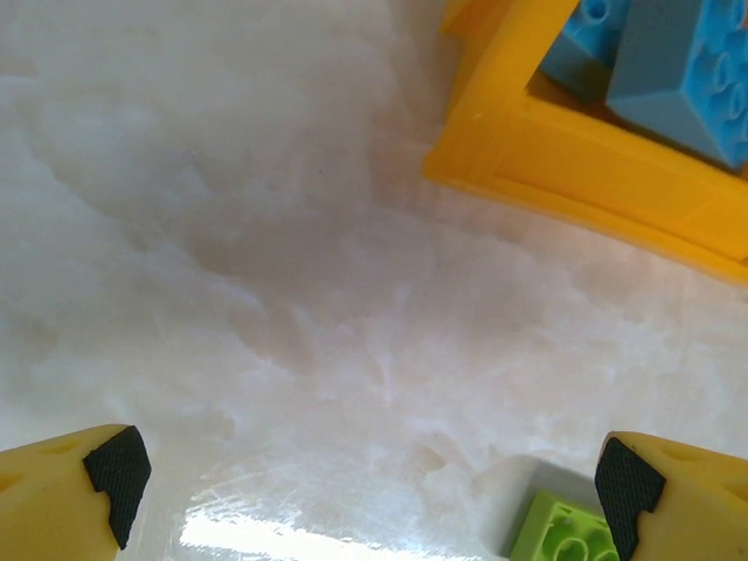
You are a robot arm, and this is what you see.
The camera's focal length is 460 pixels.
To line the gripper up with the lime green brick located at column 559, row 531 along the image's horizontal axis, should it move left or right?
right
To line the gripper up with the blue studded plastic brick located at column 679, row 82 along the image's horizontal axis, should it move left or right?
right
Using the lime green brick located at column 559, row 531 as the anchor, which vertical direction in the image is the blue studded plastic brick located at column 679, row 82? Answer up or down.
up
